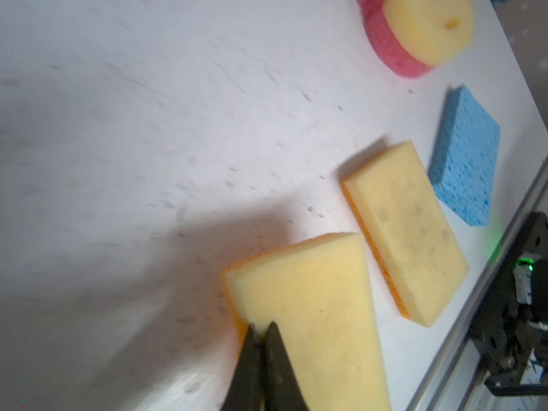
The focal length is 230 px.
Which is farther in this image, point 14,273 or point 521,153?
point 521,153

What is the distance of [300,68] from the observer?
0.584 feet

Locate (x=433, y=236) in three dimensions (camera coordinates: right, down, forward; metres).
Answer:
(0.124, 0.022, 0.189)

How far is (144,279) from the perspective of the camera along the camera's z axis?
0.384 ft

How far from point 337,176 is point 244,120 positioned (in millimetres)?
81

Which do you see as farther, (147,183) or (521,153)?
(521,153)

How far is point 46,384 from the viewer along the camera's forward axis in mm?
96

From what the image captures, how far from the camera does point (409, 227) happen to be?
17.8 cm

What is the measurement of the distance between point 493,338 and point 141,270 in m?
0.303

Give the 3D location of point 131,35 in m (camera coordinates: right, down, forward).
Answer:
(-0.082, -0.092, 0.126)

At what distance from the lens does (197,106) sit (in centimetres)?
13.9

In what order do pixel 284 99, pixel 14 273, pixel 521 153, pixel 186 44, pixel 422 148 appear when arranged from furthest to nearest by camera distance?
pixel 521 153, pixel 422 148, pixel 284 99, pixel 186 44, pixel 14 273

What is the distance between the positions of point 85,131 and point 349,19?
225mm

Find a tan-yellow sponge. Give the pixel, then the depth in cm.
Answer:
(307, 302), 9.9 cm

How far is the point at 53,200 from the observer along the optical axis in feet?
0.340

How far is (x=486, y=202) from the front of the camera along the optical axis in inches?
9.66

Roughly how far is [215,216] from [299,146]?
0.078 metres

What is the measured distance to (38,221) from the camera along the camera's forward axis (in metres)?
0.101
